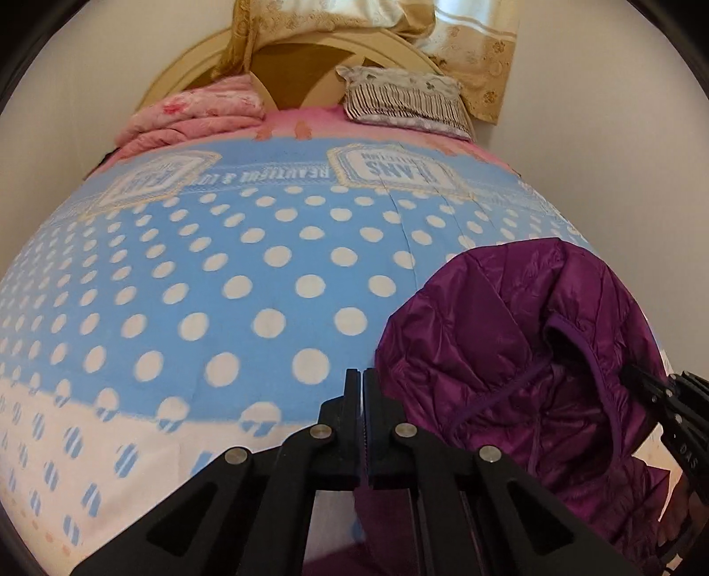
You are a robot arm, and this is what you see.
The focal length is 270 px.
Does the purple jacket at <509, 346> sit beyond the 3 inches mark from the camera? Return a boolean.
True
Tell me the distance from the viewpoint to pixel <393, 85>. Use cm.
Around 85.2 centimetres.
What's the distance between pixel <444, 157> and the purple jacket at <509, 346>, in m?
Around 0.712 metres.
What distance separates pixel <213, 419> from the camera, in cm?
Around 16.4 centimetres.
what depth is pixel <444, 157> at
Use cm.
Around 66.8 centimetres.
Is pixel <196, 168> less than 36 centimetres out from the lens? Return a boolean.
False
